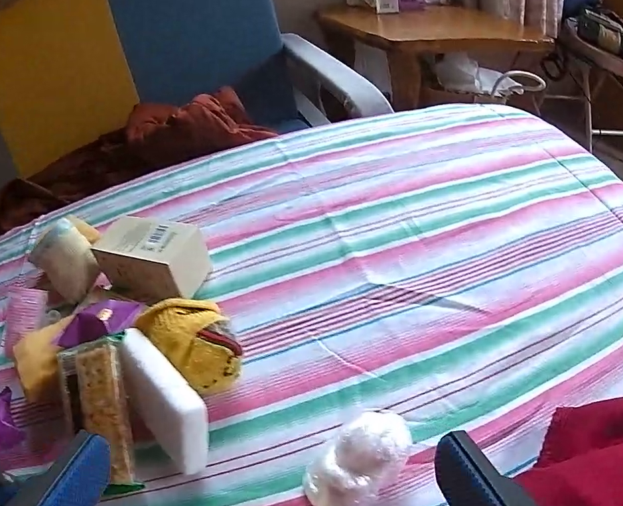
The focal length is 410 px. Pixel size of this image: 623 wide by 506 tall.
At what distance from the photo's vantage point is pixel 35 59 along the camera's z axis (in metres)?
0.752

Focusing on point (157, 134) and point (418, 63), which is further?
point (418, 63)

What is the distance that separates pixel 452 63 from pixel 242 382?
3.152ft

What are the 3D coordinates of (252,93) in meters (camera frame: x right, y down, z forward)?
(-0.138, -0.403, 0.959)

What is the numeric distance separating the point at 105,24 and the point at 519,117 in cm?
89.0

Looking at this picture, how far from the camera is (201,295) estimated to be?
34.6cm

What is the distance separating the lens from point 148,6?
0.792m

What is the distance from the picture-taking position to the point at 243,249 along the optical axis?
384 millimetres

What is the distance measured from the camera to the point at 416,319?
30.3 cm

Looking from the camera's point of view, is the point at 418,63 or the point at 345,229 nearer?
the point at 345,229

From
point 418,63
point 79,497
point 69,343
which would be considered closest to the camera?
point 79,497

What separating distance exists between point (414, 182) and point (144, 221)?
28.2cm

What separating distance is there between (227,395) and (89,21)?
0.950 meters

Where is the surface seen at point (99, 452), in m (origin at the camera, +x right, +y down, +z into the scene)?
(-0.058, 0.054, 0.091)

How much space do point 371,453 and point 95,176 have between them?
2.519 feet

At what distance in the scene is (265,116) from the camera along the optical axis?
0.995 meters

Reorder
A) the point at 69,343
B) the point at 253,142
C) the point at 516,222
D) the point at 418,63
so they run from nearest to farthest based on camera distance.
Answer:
the point at 69,343
the point at 516,222
the point at 253,142
the point at 418,63

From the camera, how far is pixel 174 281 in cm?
32.0

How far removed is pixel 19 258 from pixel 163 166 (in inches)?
10.15

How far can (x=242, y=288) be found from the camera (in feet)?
1.139

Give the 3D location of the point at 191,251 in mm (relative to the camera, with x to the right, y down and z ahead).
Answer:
(-101, -2, 335)

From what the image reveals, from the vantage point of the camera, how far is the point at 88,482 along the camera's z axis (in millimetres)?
82

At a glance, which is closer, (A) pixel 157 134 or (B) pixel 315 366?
(B) pixel 315 366
